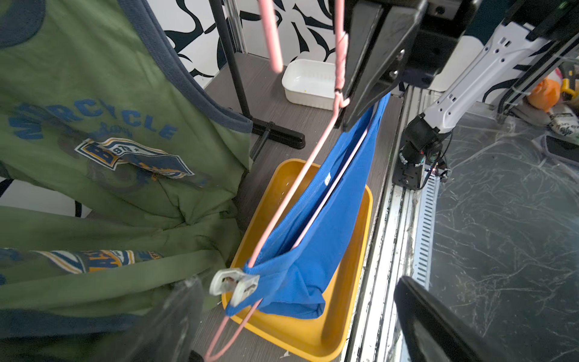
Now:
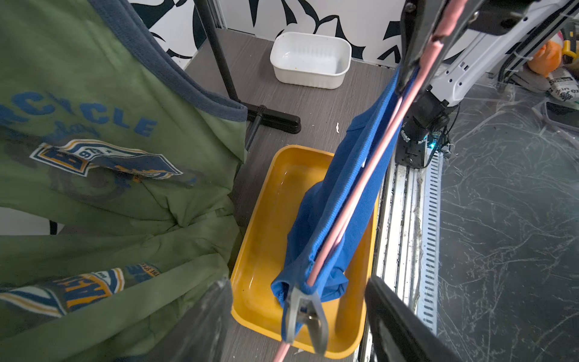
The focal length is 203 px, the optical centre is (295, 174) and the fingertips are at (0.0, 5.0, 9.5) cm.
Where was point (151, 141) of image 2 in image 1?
[171, 143]
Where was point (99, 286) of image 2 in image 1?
[114, 261]
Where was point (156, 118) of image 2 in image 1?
[177, 125]
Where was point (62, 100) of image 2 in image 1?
[110, 106]
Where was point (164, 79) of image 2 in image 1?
[187, 94]
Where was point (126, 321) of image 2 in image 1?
[133, 287]
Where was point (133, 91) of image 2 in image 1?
[162, 103]
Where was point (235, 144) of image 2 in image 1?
[241, 153]
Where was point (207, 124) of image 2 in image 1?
[218, 133]
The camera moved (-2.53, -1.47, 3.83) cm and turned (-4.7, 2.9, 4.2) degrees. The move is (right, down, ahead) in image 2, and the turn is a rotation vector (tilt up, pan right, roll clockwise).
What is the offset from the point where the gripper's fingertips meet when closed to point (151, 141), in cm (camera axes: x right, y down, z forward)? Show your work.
In image 1: (171, 143)
Lens distortion: small
With the camera's turn undone = (171, 143) rotated by (4.7, -2.9, -4.2) degrees = (152, 134)
Disparity in y = 134 - 141 = -7 px, too small to triangulate
Estimated depth ≈ 25.2 cm
Right of the camera ≈ -17.9 cm
Down from the camera ≈ -3.9 cm
From the fingertips = (right, down, depth) - fingertips = (-17.9, -3.9, 25.2) - (0.0, 5.0, 9.5) = (-17.9, -8.9, 15.7) cm
Between the fingers? no
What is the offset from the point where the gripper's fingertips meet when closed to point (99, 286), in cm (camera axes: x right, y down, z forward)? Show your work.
In image 1: (114, 261)
Lens distortion: small
With the camera's turn undone = (114, 261) rotated by (4.7, -2.9, -4.2) degrees = (108, 259)
Disparity in y = 259 - 286 = -27 px
Pixels from centre = 259 - 174 = 85 px
Depth = (focal length · move down - pixels from centre · move ahead) / disparity = (203 · (-1.47) - 85 · 3.83) / (-27) = (-298.41 - 325.55) / (-27) = -623.96 / (-27) = 23.1 cm
Right of the camera ≈ -22.4 cm
Down from the camera ≈ 12.0 cm
From the fingertips = (right, down, depth) - fingertips = (-22.4, 12.0, 23.1) - (0.0, 5.0, 9.5) = (-22.4, 7.0, 13.6) cm
Between the fingers? no
